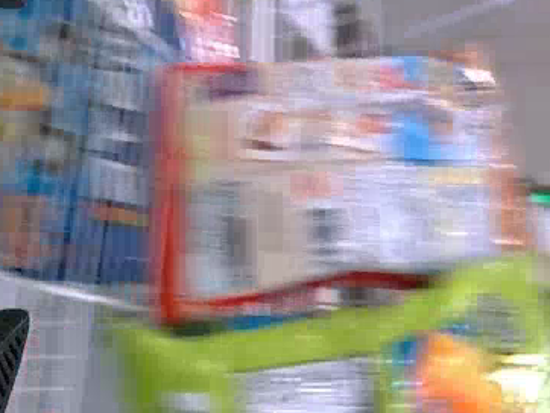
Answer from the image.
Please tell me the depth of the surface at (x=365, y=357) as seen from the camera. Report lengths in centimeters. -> It's 26.7 centimeters away.
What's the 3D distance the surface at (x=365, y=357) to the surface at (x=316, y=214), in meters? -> Just about 0.076 meters.
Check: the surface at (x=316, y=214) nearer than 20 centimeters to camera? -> No.
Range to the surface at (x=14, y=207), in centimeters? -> Looks like 38.7 centimeters.
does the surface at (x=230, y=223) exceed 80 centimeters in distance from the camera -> No.
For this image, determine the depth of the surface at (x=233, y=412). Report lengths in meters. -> It's roughly 0.266 meters from the lens.
